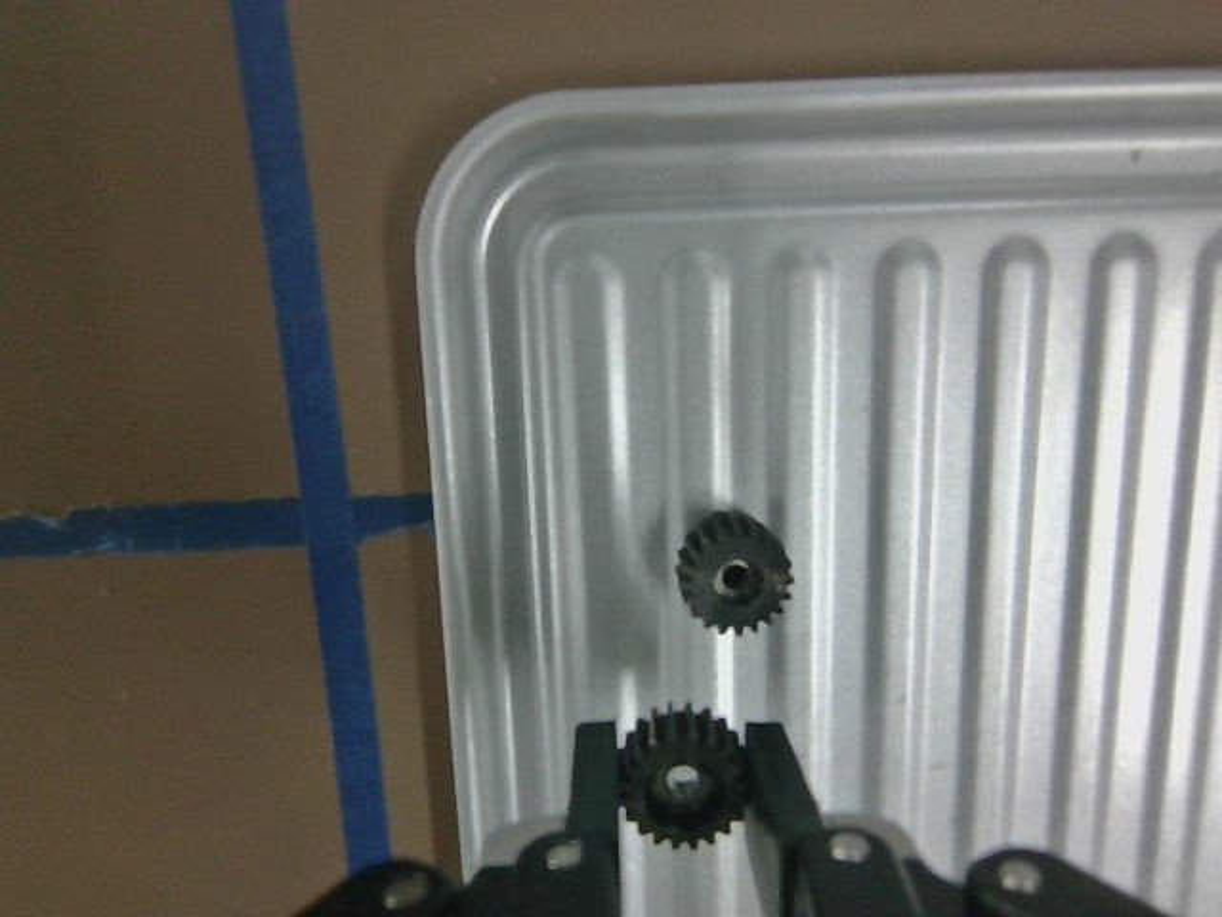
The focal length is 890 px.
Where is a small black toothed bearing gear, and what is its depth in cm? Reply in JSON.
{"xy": [736, 581], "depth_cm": 17.2}
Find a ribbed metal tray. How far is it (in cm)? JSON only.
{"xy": [902, 319], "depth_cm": 16.9}
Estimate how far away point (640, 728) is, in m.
0.152
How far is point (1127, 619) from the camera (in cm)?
18.0
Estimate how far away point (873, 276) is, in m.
0.168
